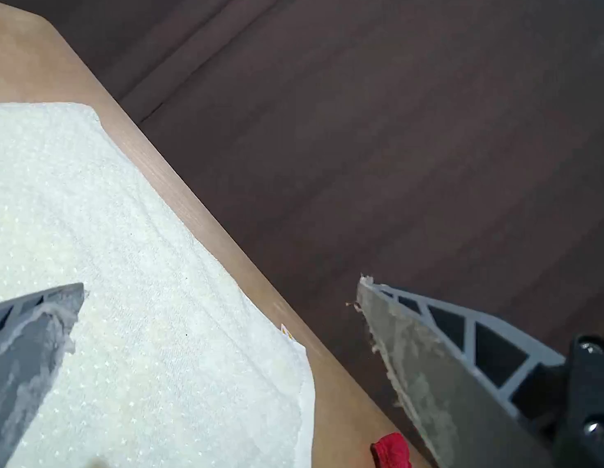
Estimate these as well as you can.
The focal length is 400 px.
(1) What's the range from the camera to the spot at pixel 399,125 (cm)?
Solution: 103.9 cm.
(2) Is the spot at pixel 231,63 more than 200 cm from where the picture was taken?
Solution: No.
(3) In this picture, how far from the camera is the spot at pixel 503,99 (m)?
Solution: 1.046 m.
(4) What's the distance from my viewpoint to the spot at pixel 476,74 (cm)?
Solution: 102.1 cm.
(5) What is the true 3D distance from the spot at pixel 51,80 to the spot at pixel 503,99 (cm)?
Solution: 107.3 cm.
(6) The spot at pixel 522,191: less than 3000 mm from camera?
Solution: Yes.
